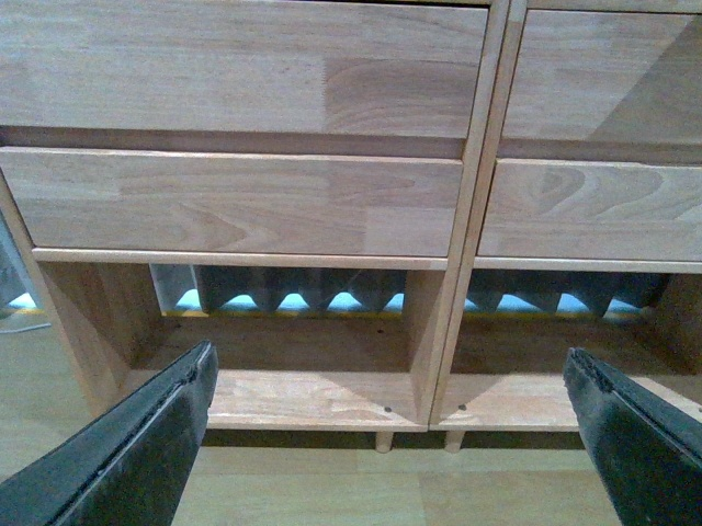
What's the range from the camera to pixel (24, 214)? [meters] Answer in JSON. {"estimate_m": 0.498}
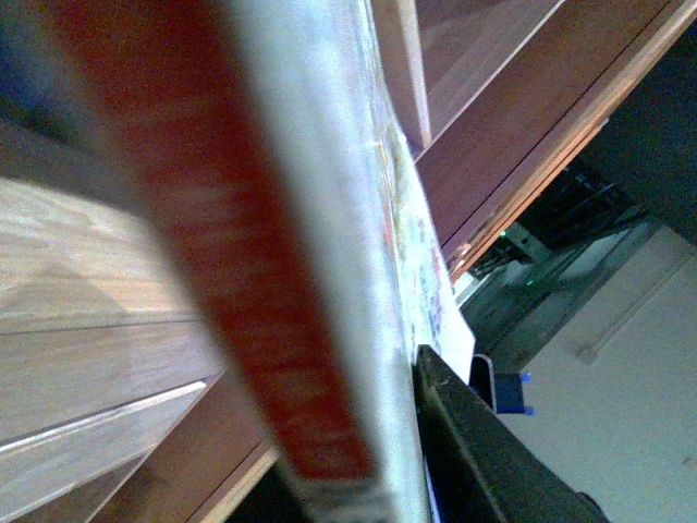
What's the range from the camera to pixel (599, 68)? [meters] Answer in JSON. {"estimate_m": 0.786}
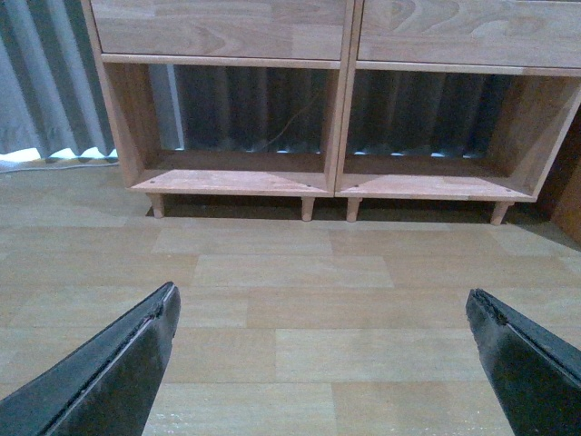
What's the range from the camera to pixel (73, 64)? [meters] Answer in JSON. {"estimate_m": 1.242}
